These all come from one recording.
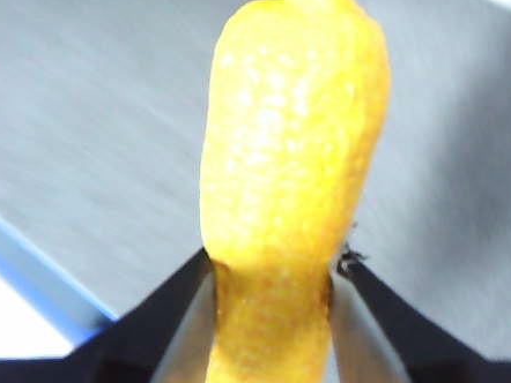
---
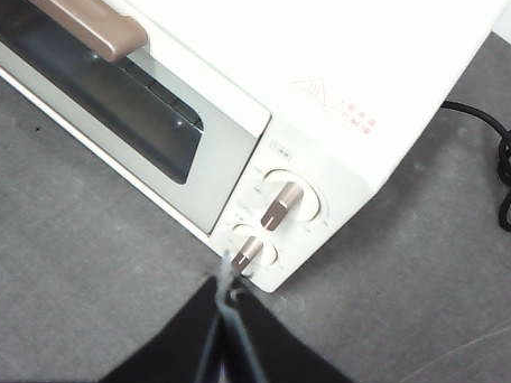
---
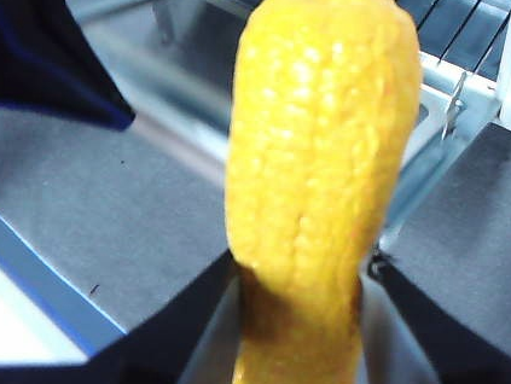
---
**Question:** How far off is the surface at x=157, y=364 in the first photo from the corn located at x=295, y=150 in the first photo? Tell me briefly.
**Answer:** Approximately 4.4 cm.

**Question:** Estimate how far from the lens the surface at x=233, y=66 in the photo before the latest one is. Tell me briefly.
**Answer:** Somewhere near 25.5 cm.

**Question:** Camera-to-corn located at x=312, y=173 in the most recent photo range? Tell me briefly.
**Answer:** About 10.2 cm from the camera.

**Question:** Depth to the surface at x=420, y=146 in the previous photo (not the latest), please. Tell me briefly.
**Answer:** Around 55.2 cm.

